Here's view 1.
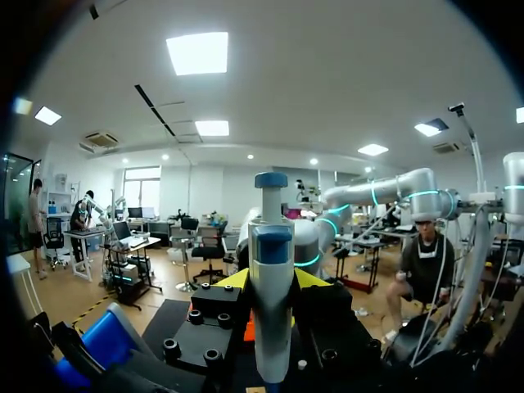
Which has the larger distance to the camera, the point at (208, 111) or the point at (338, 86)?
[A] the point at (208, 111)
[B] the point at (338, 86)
[A]
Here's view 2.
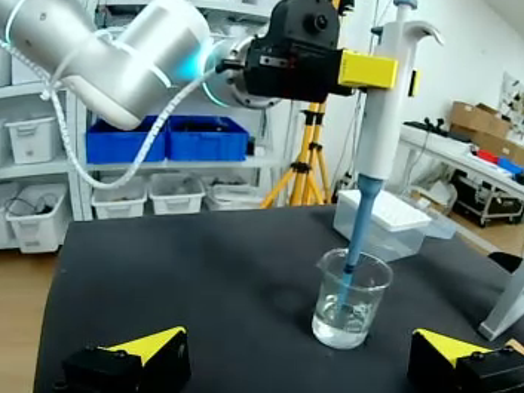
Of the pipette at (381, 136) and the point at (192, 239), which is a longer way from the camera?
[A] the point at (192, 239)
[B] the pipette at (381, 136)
[A]
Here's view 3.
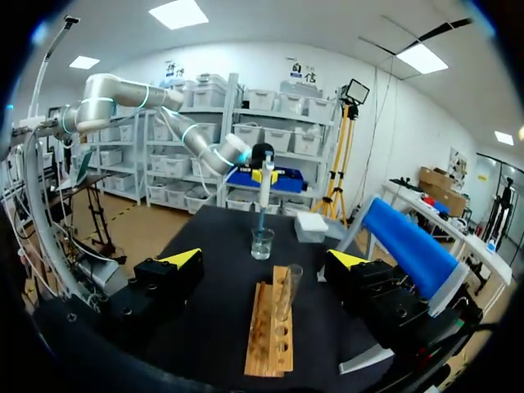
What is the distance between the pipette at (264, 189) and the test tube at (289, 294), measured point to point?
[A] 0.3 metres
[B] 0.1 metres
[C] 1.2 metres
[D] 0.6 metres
[A]
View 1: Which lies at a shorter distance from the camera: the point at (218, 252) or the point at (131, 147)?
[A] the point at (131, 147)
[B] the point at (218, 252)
[B]
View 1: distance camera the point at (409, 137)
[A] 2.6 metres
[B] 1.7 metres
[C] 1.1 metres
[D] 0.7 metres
[A]
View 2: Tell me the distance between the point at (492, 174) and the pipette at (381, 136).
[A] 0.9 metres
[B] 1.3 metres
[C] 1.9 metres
[C]
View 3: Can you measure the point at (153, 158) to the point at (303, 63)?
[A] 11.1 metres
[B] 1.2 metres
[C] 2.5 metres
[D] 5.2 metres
[C]
